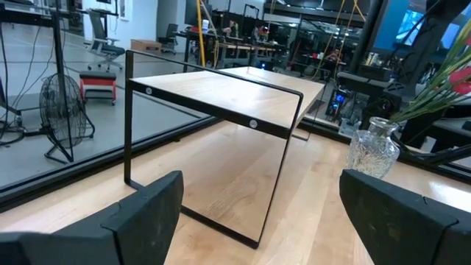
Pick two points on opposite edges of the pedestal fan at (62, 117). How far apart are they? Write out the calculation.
Actual size ≈ 32.1 cm
Endpoints: (41, 120), (87, 115)
Size in pixels = √((87 − 41)² + (120 − 115)²) = 46 px
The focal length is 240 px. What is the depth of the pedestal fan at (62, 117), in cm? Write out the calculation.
Distance from the camera = focal length × actual size / size in pixels = 240 × 32.1 / 46 = 167.5 cm
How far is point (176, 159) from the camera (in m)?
0.413
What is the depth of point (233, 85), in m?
0.334
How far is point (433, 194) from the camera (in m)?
0.465
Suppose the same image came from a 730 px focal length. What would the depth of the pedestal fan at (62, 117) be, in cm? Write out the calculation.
Distance from the camera = focal length × actual size / size in pixels = 730 × 32.1 / 46 = 509.4 cm
